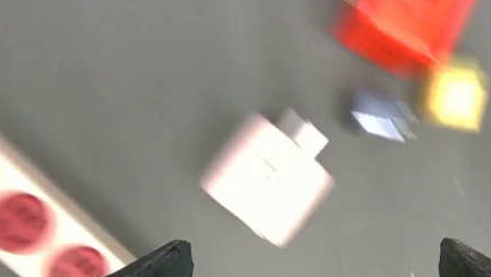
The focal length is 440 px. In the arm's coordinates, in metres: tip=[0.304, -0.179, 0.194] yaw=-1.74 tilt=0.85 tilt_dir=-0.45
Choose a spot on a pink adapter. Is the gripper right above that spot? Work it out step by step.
Pink adapter: at (269, 177)
Where the gripper would land: (257, 213)
Error right in the image ≈ 0.007 m
Error up in the image ≈ 0.022 m
Image right, in the arm's axes = (cos(yaw), sin(yaw)) = (cos(-1.74), sin(-1.74)) = (-0.168, -0.986)
Image up, in the arm's axes = (-sin(yaw), cos(yaw)) = (0.986, -0.168)
Move = error right · image right + error up · image up = 0.007 · (-0.168, -0.986) + 0.022 · (0.986, -0.168) = (0.021, -0.011) m
New position = tip + move = (0.304, -0.179) + (0.021, -0.011) = (0.325, -0.190) m
Distance to move = √(0.021² + (-0.011)²) = 0.024 m
Lined up (within 0.02 m)? 0.024 ≥ 0.02, so no
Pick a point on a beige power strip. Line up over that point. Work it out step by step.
Beige power strip: at (17, 221)
Where the gripper would land: (257, 213)
Error right in the image ≈ -0.138 m
Error up in the image ≈ -0.003 m
Image right, in the arm's axes = (cos(yaw), sin(yaw)) = (cos(-1.74), sin(-1.74)) = (-0.168, -0.986)
Image up, in the arm's axes = (-sin(yaw), cos(yaw)) = (0.986, -0.168)
Move = error right · image right + error up · image up = -0.138 · (-0.168, -0.986) + (-0.003) · (0.986, -0.168) = (0.020, 0.137) m
New position = tip + move = (0.304, -0.179) + (0.020, 0.137) = (0.324, -0.042) m
Distance to move = √(0.020² + 0.137²) = 0.138 m
Lined up before moving (within 0.02 m)? 0.138 ≥ 0.02, so no
